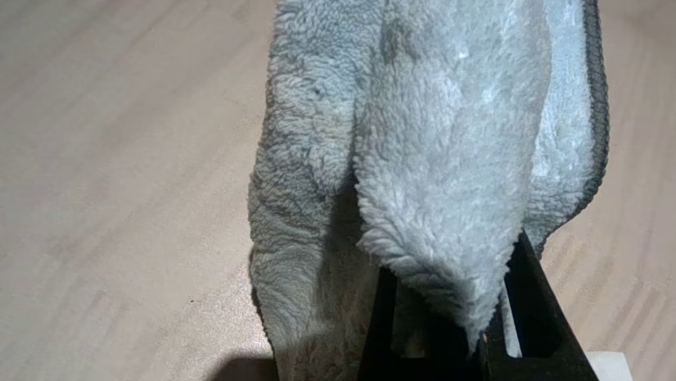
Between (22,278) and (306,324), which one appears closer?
(306,324)

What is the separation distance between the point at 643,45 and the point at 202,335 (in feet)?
0.930

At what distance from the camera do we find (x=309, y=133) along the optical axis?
0.392 feet

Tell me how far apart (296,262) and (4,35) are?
0.215 meters

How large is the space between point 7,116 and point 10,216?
0.152 feet

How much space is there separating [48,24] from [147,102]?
60 millimetres

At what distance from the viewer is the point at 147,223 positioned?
24.3 cm

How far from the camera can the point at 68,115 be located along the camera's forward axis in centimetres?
25.7

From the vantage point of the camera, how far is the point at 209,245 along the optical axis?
0.792ft

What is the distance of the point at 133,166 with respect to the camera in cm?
25.1

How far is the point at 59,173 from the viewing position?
0.249m

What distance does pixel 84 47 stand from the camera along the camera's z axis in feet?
0.879

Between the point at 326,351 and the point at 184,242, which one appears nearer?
the point at 326,351

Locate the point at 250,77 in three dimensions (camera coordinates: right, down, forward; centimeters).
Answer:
(-4.2, -5.4, 26.8)

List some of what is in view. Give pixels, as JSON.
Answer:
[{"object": "fluffy pale blue-grey cloth", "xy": [443, 125]}]

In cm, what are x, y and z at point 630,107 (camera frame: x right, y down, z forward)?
(16.3, -4.7, 27.6)

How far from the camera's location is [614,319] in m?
0.239

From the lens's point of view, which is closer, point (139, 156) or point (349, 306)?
point (349, 306)
